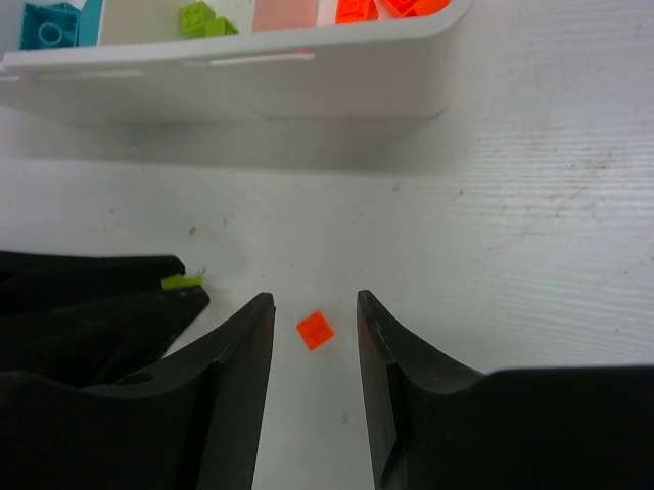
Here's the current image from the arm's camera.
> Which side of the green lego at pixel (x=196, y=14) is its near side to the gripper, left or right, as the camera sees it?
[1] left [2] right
2
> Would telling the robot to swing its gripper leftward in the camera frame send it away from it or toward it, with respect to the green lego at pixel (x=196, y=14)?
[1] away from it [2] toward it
2
